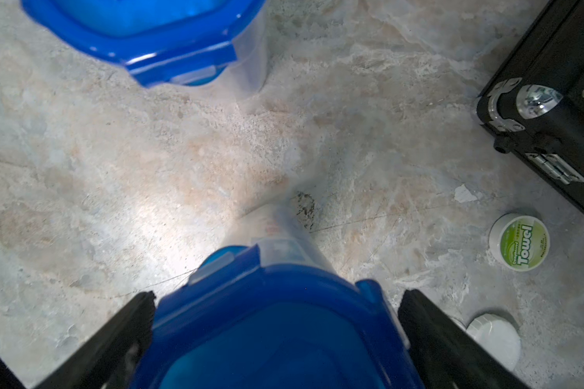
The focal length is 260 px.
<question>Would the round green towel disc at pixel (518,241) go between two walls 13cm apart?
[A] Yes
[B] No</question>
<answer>[A] Yes</answer>
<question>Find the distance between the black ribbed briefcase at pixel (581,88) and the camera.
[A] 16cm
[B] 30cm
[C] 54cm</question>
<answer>[A] 16cm</answer>
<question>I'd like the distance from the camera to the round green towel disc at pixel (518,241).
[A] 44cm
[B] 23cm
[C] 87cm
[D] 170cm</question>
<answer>[B] 23cm</answer>
